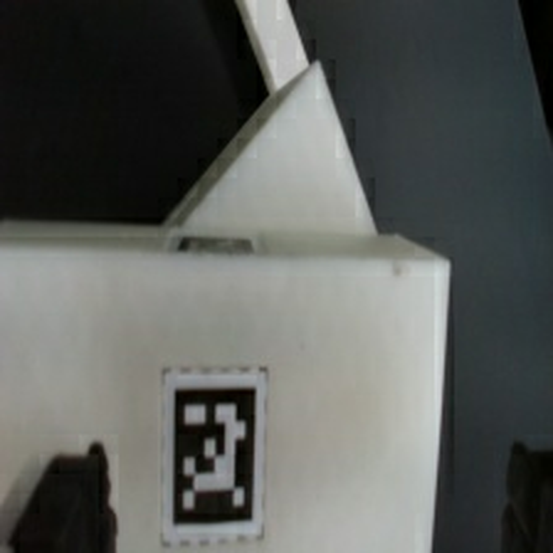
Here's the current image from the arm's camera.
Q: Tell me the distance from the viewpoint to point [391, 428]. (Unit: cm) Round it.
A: 10
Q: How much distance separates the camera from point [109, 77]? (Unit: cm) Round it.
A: 23
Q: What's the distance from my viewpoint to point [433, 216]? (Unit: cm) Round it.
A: 28
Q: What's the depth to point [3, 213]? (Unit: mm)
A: 233
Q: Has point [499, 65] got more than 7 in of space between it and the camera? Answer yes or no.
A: Yes
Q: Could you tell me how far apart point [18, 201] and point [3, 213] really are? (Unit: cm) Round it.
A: 1
